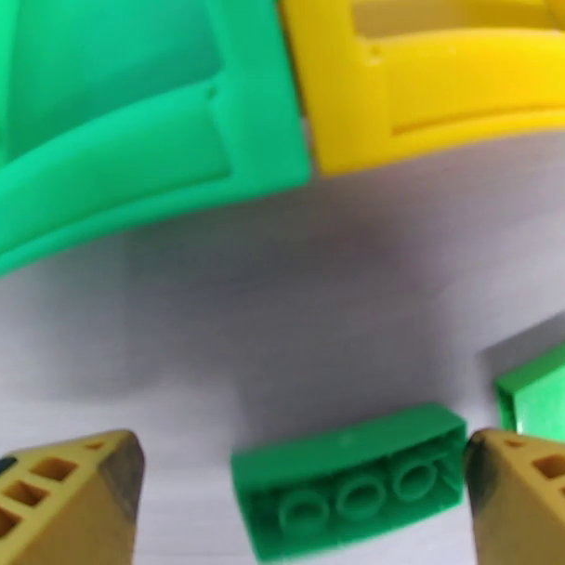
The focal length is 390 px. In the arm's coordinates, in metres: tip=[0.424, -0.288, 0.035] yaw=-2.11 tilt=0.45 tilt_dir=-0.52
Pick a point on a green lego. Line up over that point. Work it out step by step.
Green lego: at (341, 487)
Spot straight below the gripper: (303, 453)
Gap right in the image: about 0.010 m
Gap up in the image: about -0.008 m
Image right, in the arm's axes = (cos(yaw), sin(yaw)) = (cos(-2.11), sin(-2.11)) = (-0.513, -0.858)
Image up, in the arm's axes = (-sin(yaw), cos(yaw)) = (0.858, -0.513)
Move = gap right * image right + gap up * image up = 0.010 * (-0.513, -0.858) + (-0.008) * (0.858, -0.513) = (-0.012, -0.004) m
New position = tip + move = (0.424, -0.288) + (-0.012, -0.004) = (0.412, -0.292) m
Distance to move = sqrt((-0.012)^2 + (-0.004)^2) = 0.013 m
Lined up before moving (within 0.02 m)? 0.013 < 0.02, so yes
